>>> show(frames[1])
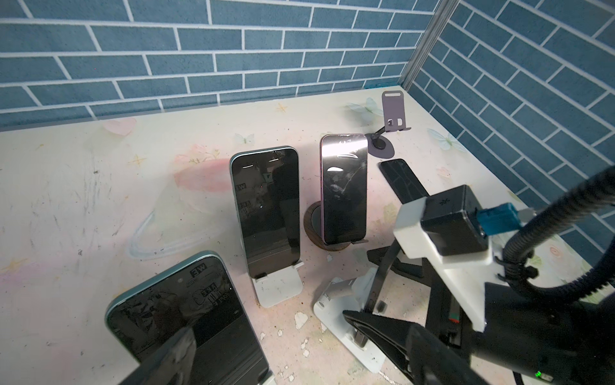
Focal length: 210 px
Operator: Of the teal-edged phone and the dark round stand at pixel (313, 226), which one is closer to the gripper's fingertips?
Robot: teal-edged phone
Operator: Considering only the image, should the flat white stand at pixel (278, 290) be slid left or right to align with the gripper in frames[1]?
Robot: right
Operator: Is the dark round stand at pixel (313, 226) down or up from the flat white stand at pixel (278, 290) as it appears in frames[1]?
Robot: up
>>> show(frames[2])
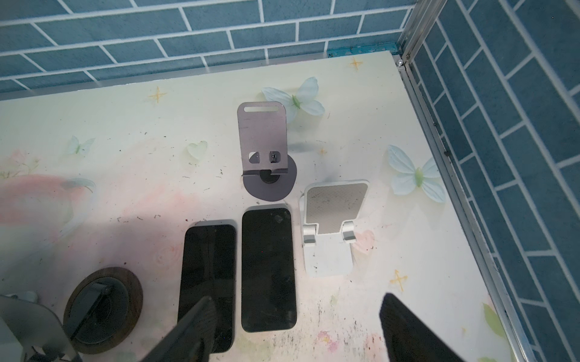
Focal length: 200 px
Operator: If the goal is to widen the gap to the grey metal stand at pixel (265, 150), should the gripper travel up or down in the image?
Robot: down
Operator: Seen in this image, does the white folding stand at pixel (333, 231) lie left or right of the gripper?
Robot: right
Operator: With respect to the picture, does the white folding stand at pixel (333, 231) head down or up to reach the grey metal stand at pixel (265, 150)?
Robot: up
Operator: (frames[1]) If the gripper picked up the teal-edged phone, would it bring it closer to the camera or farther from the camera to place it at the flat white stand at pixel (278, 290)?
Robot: farther
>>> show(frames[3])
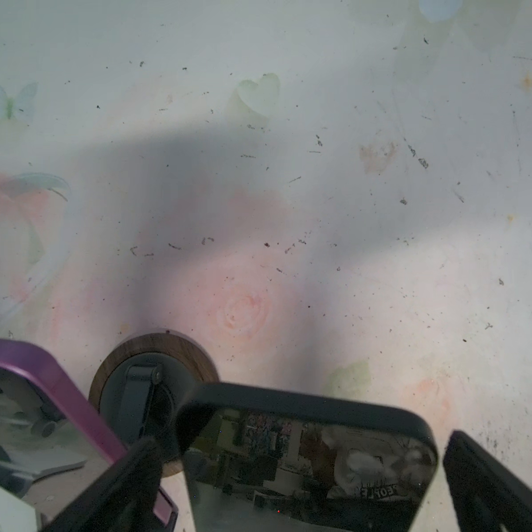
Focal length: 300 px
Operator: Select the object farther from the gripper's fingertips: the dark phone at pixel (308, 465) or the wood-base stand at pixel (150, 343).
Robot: wood-base stand
